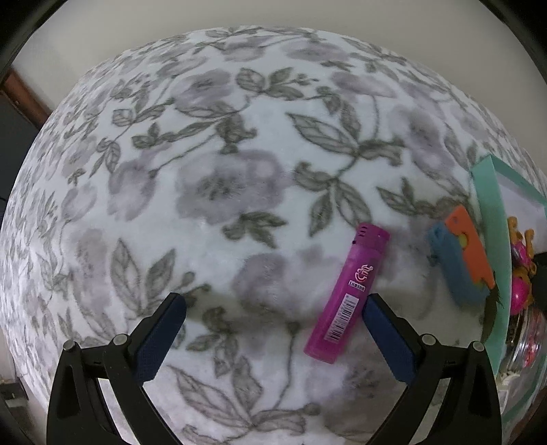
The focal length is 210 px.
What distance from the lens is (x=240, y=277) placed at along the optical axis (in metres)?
0.115

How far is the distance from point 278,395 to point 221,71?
27.6 centimetres

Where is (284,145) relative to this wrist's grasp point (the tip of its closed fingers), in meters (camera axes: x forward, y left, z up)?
(0.004, -0.008, 0.096)

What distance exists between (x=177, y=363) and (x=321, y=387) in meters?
0.088

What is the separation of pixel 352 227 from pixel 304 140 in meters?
0.068

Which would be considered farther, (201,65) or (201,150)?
(201,65)

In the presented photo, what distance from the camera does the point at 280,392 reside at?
97 millimetres

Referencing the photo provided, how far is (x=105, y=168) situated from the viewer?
142 millimetres

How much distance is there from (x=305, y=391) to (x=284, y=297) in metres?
0.060

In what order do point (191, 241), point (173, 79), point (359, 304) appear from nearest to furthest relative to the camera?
point (359, 304)
point (191, 241)
point (173, 79)

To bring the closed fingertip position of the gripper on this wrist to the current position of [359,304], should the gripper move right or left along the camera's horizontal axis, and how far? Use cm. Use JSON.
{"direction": "right", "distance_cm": 4.6}

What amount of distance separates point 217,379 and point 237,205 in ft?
0.352

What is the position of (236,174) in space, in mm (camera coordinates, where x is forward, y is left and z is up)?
(131, 23, 39)

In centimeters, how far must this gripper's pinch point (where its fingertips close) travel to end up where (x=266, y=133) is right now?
10.8

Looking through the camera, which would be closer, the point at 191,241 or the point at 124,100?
the point at 191,241

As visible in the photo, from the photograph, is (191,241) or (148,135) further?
(148,135)

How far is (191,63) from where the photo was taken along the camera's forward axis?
0.174 m

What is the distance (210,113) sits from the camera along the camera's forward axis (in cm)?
14.7

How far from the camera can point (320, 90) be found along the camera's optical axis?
14.9 centimetres

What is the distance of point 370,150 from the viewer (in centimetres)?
13.2

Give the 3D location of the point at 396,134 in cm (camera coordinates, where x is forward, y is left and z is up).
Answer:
(13.4, -10.1, 8.2)

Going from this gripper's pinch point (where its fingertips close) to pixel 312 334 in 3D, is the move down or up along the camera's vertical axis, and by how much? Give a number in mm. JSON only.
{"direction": "down", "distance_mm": 18}

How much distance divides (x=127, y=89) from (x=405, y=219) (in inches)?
13.20

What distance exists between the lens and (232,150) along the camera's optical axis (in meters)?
0.136

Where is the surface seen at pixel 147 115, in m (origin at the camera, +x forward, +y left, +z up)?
(0.155, 0.123, 0.117)

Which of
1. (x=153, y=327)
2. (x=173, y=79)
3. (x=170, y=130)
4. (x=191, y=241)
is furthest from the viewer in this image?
(x=173, y=79)

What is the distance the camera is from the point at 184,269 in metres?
0.117
